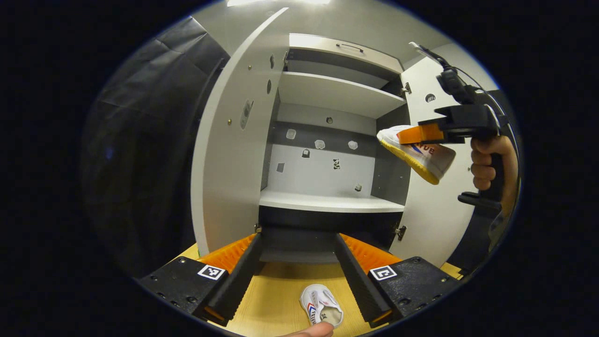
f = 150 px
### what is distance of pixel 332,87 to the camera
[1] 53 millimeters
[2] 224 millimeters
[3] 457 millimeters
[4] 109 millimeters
[3]

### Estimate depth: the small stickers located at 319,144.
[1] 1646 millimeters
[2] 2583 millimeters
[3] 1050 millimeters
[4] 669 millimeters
[4]

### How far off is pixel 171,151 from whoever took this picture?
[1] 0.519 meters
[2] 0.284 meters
[1]

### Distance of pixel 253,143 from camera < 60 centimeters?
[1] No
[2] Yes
[2]

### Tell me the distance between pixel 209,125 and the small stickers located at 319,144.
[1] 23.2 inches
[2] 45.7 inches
[1]

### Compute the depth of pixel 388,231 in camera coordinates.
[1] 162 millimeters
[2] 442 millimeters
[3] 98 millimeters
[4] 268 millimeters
[2]

